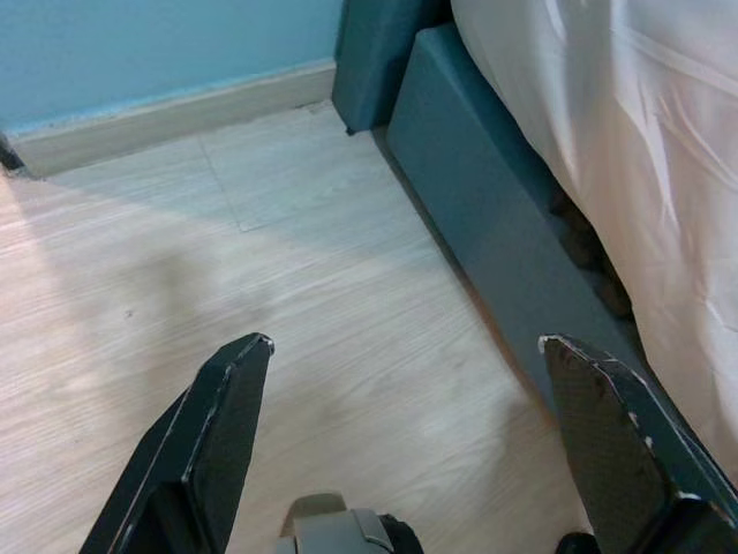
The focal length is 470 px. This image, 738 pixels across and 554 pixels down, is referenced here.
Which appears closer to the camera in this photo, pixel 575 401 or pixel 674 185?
pixel 575 401

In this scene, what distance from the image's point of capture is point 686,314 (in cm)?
34.9

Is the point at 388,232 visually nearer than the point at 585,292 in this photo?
No

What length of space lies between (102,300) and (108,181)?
0.612 ft

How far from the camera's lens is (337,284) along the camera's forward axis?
667 millimetres

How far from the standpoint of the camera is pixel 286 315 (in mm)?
631

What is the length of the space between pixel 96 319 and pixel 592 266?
0.56 meters

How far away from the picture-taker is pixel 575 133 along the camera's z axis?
39.0 cm

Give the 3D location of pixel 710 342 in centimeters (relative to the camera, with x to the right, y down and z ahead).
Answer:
(24.7, 4.8, 34.0)

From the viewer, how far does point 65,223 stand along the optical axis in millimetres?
626

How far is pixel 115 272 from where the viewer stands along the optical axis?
60.9 centimetres

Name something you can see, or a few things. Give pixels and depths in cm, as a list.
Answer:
- wooden floor (230,301): 62.3 cm

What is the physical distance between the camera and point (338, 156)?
0.78m

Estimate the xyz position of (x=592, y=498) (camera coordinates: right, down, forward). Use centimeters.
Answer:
(4.0, 4.0, 8.5)

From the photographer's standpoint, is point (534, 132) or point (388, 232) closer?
point (534, 132)

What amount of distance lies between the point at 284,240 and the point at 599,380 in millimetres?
623

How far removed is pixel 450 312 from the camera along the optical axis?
0.68 metres

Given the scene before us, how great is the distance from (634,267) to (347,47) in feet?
1.66
